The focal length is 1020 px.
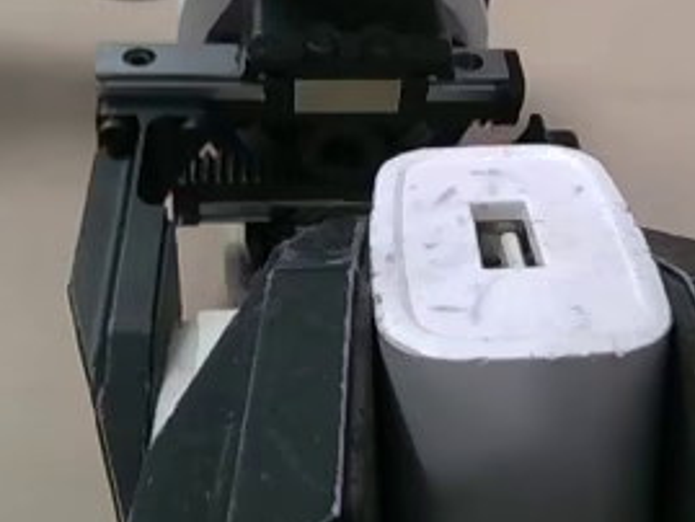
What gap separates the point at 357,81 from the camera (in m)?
0.172

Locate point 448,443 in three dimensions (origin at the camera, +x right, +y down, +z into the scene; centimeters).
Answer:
(0.7, 1.3, 7.2)

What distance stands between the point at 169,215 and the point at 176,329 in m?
0.021

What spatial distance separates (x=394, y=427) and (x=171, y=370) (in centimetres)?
8.3

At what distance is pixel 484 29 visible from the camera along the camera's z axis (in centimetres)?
21.0

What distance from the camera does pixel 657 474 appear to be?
77 millimetres

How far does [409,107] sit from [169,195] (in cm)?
4.5

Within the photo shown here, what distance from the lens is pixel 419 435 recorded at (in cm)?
7.3

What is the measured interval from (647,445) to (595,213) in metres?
0.019

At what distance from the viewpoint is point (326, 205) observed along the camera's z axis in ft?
0.624

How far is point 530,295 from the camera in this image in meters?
0.073

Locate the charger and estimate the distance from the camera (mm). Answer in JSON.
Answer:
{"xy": [510, 391], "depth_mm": 69}

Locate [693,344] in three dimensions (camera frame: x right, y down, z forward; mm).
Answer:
(24, 6, 71)

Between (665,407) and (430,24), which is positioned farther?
(430,24)

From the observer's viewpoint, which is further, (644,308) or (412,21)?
(412,21)

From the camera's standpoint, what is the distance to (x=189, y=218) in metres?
0.191

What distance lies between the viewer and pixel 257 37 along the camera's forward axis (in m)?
0.170

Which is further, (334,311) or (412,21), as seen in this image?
(412,21)
